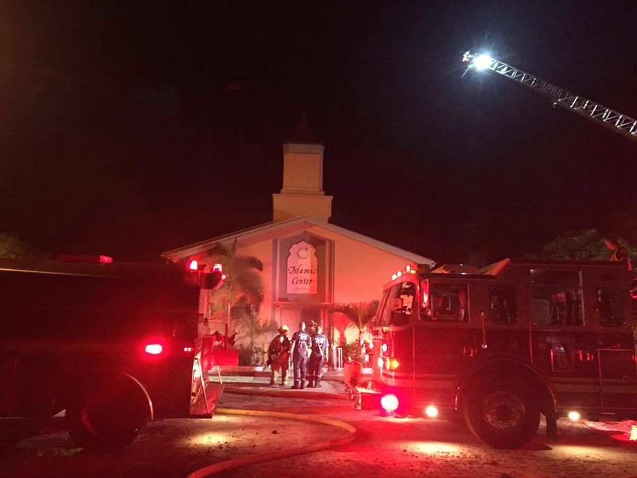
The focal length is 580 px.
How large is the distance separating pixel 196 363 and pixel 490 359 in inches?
154

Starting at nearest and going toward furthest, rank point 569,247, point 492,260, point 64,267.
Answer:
point 64,267 → point 569,247 → point 492,260

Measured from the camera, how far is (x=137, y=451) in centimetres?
723

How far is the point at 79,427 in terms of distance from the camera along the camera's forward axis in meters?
6.99

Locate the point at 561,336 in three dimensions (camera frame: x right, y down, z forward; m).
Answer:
(3.31, 1.33, 7.86)

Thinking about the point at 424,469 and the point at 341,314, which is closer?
the point at 424,469

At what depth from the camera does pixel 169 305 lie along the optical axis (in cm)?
738

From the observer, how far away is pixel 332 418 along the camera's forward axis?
9586 mm

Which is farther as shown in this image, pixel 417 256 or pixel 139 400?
pixel 417 256

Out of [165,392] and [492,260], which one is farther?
[492,260]

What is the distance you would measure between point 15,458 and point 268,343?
14.5 m

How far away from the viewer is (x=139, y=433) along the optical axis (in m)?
7.30

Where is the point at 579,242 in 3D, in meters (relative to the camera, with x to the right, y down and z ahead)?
(8.93, 0.14, 19.75)

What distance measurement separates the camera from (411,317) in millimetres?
7941

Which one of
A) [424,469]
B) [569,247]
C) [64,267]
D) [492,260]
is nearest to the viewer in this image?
[424,469]

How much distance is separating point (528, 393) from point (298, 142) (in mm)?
19726

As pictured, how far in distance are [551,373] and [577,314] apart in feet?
2.90

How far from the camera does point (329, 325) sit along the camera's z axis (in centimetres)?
2158

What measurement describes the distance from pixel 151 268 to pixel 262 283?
44.8 ft

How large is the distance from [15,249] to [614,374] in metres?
21.2

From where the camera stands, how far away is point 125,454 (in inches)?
277

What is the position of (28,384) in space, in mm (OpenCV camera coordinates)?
(-3506, 1758, 6984)

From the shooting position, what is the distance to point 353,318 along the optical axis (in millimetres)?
20734
